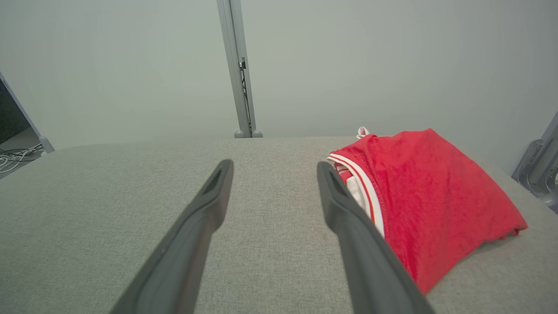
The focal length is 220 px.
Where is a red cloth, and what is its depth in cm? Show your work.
Position in the image: (448, 210)
Endpoints: (393, 136), (469, 252)
Span in the image = √((469 - 393)² + (252 - 136)²) = 139 px
Physical span ≈ 15.7 cm
Depth = focal length · physical span / span in the image = 220 · 15.7 / 139 = 24.8 cm
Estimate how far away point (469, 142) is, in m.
0.723
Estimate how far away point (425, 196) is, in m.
0.240
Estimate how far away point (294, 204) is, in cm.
30.4
